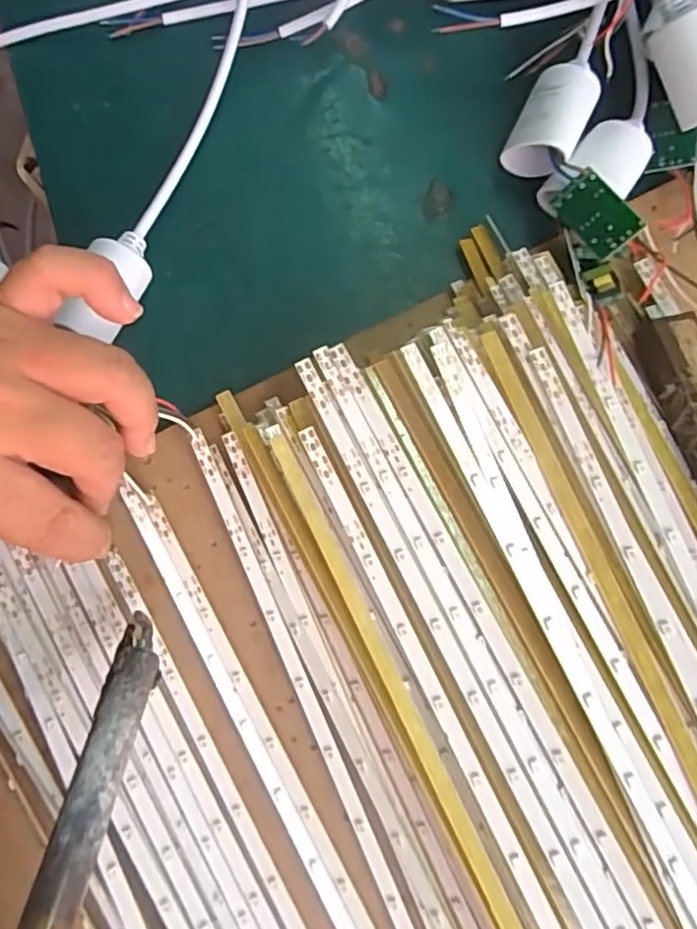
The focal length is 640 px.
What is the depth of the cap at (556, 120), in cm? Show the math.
Edge pixels: (581, 63), (524, 178)
Real size ≈ 5.8 cm
Apparent size = √((581 − 524)² + (178 − 63)²) = 128 px
Distance from the camera = focal length × real size / apparent size = 640 × 5.8 / 128 = 29.0 cm
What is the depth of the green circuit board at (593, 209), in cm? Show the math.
Edge pixels: (564, 186), (626, 245)
Real size ≈ 3.5 cm
Apparent size = √((626 − 564)² + (245 − 186)²) = 86 px
Distance from the camera = focal length × real size / apparent size = 640 × 3.5 / 86 = 26.0 cm
